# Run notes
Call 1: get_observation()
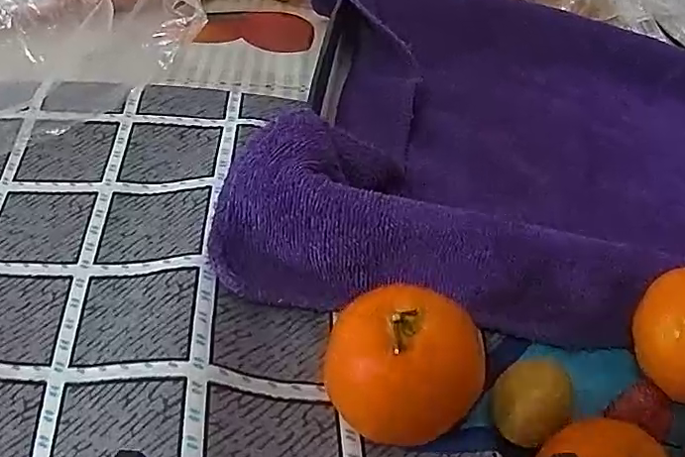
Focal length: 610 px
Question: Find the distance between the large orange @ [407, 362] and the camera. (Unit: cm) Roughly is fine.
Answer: 14

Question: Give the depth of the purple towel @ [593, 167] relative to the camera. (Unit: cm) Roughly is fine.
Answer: 26

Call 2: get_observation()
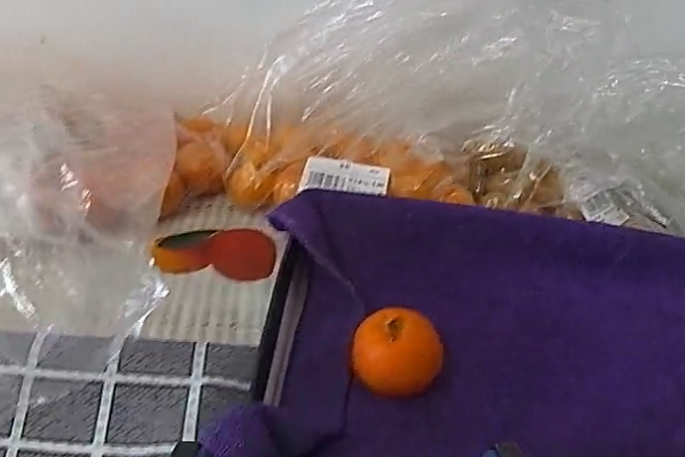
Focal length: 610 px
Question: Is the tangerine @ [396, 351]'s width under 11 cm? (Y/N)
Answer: Y

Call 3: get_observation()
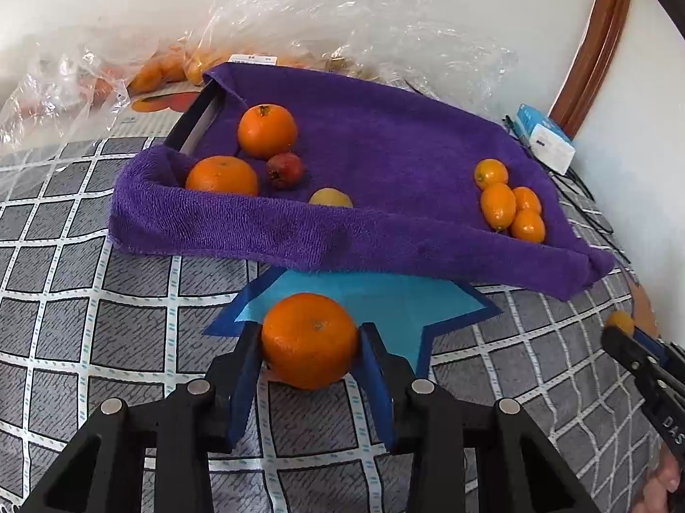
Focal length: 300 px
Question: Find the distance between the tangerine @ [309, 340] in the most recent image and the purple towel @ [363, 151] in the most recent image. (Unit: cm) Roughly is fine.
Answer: 18

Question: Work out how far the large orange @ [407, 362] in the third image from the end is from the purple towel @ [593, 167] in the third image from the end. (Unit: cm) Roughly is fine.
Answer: 17

